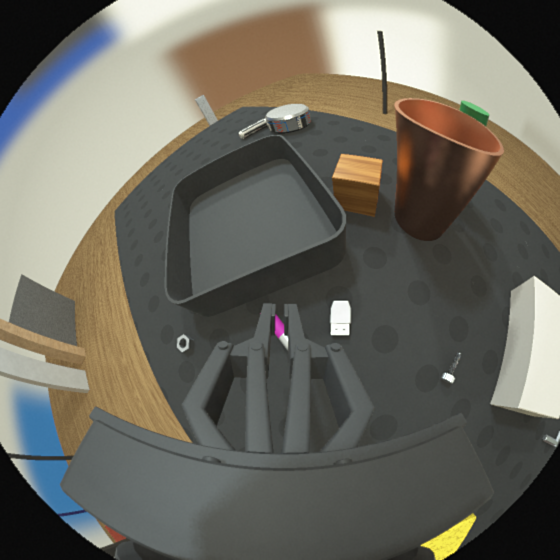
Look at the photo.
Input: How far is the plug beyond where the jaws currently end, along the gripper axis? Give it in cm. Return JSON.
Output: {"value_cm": 1.6}
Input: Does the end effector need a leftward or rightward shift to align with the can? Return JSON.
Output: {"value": "right"}
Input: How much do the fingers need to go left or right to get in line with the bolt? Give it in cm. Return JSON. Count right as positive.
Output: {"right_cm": 13.0}
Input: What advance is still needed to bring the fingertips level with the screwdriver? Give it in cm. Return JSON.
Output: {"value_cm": 29.7}
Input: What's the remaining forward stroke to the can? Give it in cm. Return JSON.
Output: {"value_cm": 24.2}
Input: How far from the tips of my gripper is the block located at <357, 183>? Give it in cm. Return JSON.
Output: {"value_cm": 13.1}
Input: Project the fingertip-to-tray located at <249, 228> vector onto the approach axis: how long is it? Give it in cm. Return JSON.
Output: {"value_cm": 11.2}
